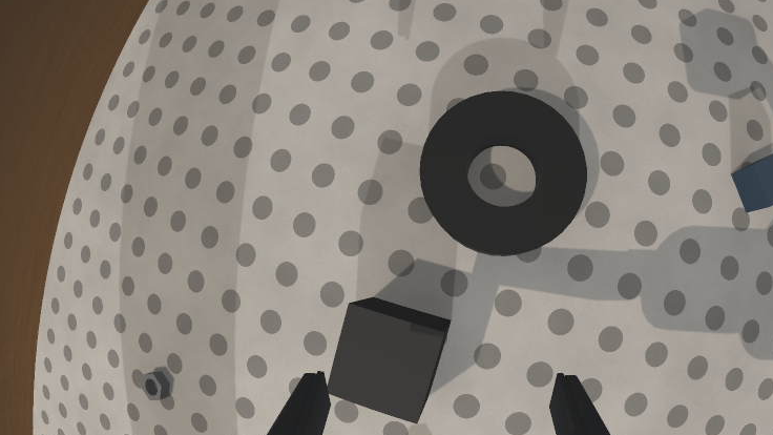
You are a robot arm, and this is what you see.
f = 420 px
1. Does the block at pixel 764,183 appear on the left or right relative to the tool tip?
right
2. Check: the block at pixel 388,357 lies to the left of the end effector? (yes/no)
yes
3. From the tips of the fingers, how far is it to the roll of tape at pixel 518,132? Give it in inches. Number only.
4.4
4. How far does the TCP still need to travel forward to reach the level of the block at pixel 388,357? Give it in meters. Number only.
0.036
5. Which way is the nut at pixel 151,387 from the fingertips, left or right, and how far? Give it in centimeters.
left 17.1
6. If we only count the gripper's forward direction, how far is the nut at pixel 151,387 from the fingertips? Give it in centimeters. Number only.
5.8
